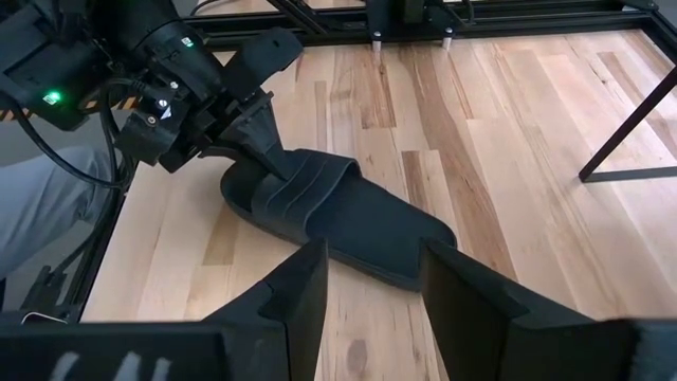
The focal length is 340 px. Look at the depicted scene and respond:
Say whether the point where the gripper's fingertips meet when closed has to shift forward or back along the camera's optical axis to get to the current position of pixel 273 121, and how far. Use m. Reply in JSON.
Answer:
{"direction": "forward", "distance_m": 0.165}

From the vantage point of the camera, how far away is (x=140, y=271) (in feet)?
1.074

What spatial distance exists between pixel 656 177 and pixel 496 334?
44.5cm

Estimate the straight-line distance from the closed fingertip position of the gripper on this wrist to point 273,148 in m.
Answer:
0.191

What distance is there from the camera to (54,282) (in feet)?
0.973

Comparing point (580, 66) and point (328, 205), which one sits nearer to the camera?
point (328, 205)

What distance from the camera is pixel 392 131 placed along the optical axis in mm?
421

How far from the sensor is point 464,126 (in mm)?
424

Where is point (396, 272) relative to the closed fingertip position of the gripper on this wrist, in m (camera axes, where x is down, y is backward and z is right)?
(0.052, -0.188, 0.033)

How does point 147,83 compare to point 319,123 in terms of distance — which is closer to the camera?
point 147,83

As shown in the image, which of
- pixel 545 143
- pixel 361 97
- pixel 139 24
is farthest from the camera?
pixel 361 97

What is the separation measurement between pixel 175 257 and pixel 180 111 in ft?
0.551

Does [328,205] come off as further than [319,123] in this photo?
No

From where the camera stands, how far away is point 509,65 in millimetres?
488

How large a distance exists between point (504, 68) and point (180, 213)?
0.463 metres

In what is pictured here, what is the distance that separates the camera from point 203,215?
1.185 ft

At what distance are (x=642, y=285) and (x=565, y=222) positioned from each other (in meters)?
0.080

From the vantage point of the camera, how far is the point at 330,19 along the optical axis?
1.699 ft

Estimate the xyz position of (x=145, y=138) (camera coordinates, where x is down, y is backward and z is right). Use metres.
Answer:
(-0.035, -0.225, -0.133)

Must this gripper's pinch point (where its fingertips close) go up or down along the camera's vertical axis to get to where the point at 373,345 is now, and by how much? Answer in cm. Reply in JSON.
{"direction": "down", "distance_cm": 11.1}

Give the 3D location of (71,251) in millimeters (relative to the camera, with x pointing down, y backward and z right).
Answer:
(60, -339, -275)

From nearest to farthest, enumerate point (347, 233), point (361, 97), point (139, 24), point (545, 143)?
point (139, 24) → point (347, 233) → point (545, 143) → point (361, 97)

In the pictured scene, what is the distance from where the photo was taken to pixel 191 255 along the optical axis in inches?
13.20

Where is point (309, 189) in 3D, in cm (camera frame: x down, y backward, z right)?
(-0.1, -31.0, -3.3)

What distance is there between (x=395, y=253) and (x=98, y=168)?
35.8 cm

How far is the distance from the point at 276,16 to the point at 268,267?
0.399 metres

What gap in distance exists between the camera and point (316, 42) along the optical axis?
1.702ft
